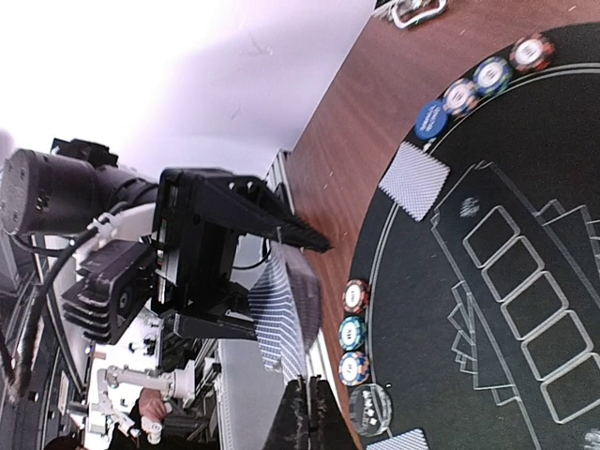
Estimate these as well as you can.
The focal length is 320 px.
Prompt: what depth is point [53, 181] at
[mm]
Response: Around 154 millimeters.

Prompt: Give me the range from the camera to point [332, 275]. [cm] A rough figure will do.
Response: The camera is 44 centimeters from point [332, 275].

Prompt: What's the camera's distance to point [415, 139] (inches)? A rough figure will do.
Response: Looks like 14 inches.

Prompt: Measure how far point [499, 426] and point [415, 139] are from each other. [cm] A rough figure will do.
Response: Straight line: 30 centimeters.

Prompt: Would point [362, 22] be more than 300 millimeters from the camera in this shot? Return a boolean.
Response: True

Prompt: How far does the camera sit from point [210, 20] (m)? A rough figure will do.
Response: Estimated at 0.53 meters.

